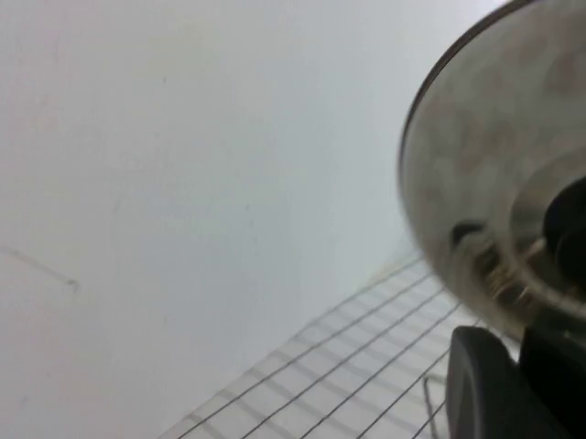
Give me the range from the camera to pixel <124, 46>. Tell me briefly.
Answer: About 40.2cm.
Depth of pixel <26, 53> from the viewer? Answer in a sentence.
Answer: It's about 34.9cm away.
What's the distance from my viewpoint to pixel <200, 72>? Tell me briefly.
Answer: Maybe 46.4cm.
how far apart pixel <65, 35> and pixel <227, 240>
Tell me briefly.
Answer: Just about 24.8cm.
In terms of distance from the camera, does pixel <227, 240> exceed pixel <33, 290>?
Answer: yes
